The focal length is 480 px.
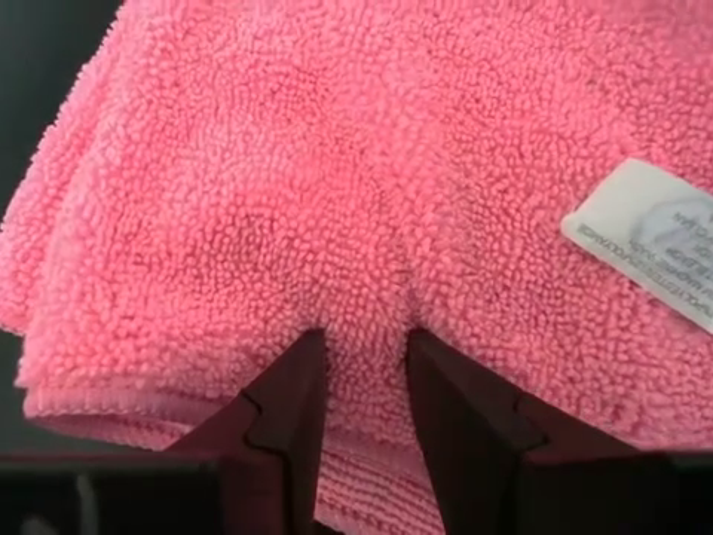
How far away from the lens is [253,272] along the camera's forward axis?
0.105 meters

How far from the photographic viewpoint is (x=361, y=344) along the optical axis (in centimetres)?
10.4

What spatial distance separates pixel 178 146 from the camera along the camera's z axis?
111 millimetres

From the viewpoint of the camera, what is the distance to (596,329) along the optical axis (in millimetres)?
107

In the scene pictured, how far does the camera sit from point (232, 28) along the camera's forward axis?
0.119m

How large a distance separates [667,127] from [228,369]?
11.5 cm

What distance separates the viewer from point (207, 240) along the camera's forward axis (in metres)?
0.105

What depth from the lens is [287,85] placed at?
4.60 inches

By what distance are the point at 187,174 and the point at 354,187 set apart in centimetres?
3.9

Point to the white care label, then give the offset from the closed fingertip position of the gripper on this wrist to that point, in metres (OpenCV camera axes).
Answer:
[661, 240], offset (0.064, -0.026, 0.000)

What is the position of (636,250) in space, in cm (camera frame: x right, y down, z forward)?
(6.1, -0.4, 10.9)

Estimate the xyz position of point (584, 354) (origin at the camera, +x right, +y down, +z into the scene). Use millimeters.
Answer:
(49, 19, 106)

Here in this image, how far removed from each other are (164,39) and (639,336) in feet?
0.422

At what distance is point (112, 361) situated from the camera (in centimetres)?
9.6

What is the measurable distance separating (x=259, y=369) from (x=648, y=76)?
0.376 ft
